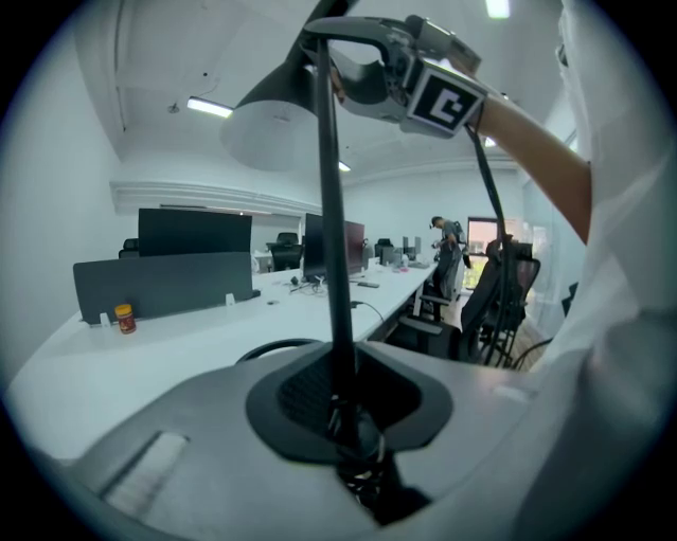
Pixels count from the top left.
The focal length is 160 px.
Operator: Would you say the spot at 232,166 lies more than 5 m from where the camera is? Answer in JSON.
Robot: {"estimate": false}
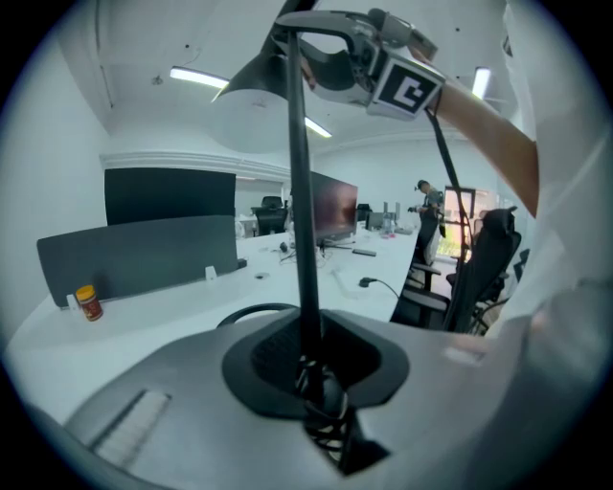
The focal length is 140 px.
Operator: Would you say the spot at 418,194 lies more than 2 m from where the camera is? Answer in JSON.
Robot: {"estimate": true}
